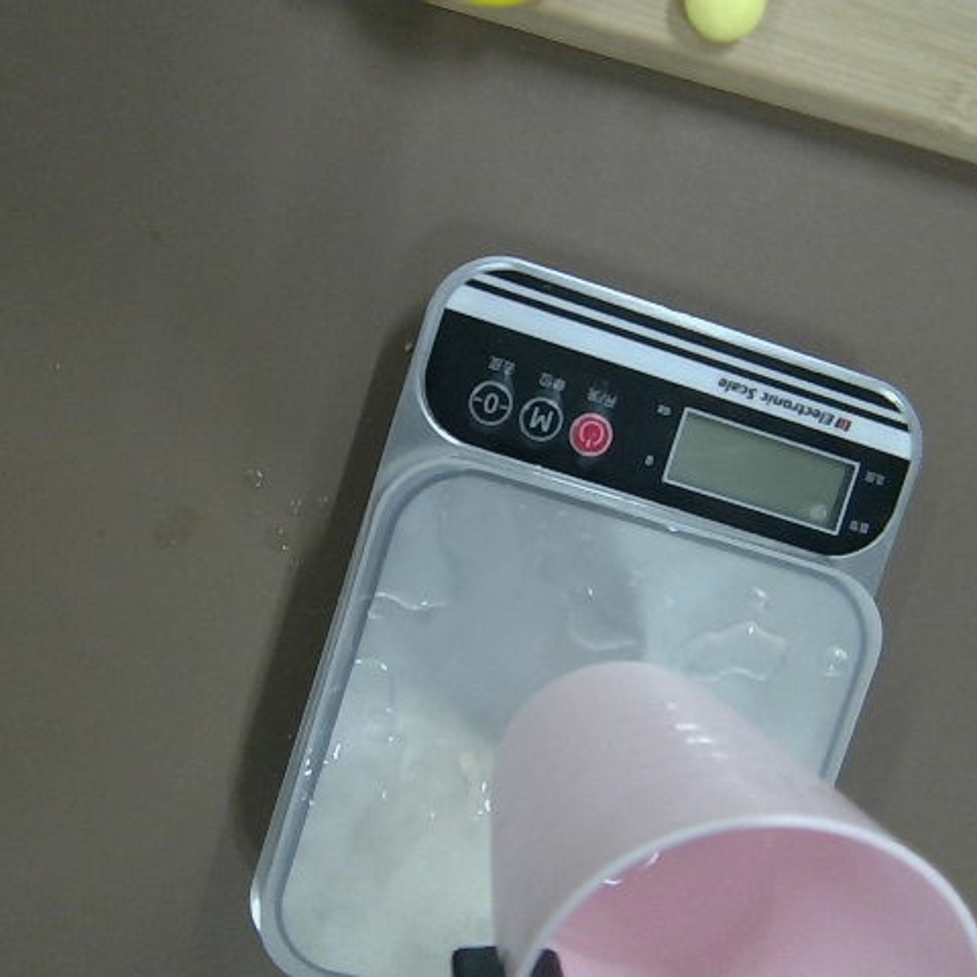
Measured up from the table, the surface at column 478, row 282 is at 2.2 centimeters.
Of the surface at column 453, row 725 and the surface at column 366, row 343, the surface at column 366, row 343 is lower.
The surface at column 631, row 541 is 3.9 centimeters above the table.
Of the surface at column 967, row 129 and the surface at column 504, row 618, the surface at column 504, row 618 is higher.
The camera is 27.5 centimeters above the table.
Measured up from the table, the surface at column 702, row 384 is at 2.2 centimeters.
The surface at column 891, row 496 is 2.1 centimeters above the table.
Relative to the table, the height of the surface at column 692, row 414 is 2.2 centimeters.
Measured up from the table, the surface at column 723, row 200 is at 0.0 centimeters.
